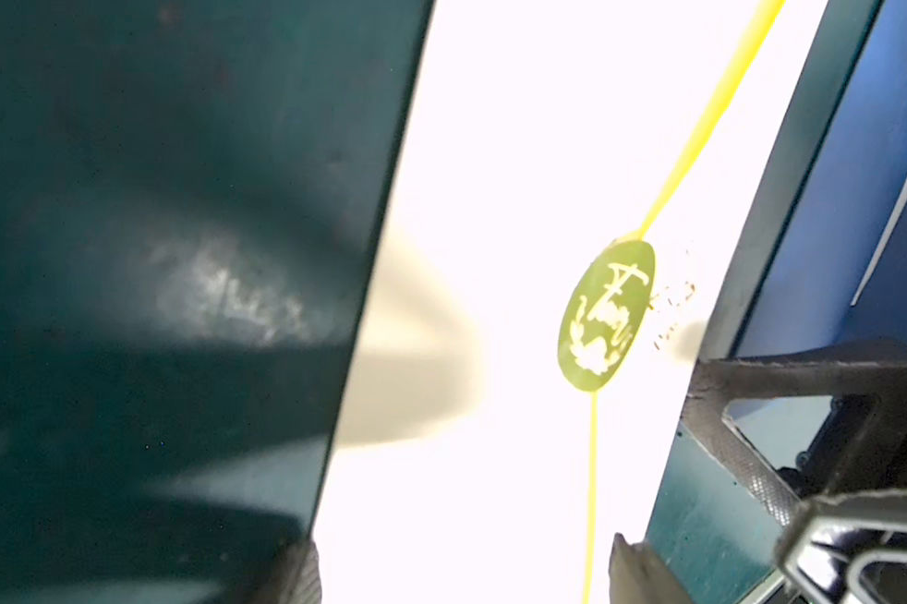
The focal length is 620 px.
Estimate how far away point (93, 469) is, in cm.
6.8
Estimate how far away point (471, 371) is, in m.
0.108
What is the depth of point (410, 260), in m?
0.088
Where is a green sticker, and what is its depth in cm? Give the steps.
Position in the image: (605, 310)
Edge pixels: (572, 384), (637, 239)
Apparent span = sqrt((637 - 572)^2 + (384 - 239)^2) = 159 px
Physical span: about 3.2 cm
Depth = focal length * physical span / apparent span = 620 * 3.2 / 159 = 12.5 cm
